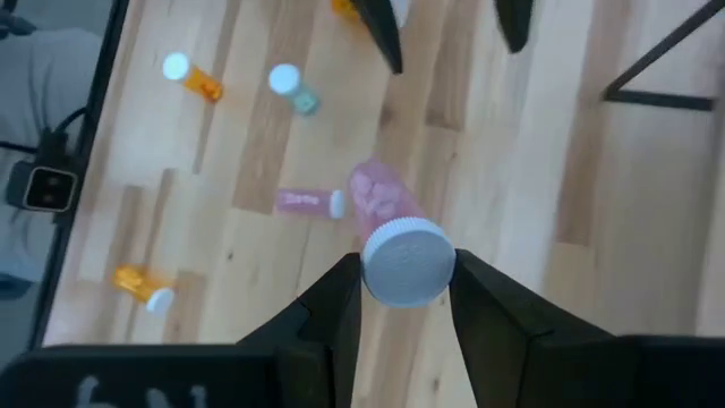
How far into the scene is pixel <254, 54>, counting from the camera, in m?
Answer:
Somewhere near 0.389 m.
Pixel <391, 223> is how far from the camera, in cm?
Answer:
About 10.1 cm.
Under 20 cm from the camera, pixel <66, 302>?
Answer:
No.
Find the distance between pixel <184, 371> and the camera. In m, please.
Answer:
That's 0.034 m.
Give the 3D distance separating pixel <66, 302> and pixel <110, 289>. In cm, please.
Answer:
Estimated: 5.8 cm.
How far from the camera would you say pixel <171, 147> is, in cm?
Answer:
39.6 cm or so.
